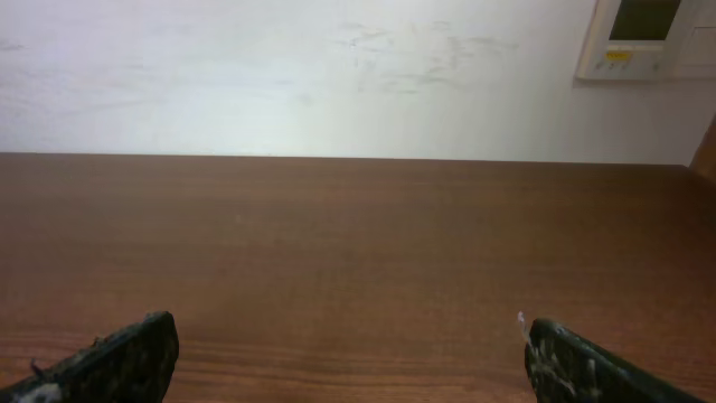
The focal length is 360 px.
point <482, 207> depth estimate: 0.489 m
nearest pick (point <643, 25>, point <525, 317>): point <525, 317>
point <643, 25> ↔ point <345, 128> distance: 0.453 m
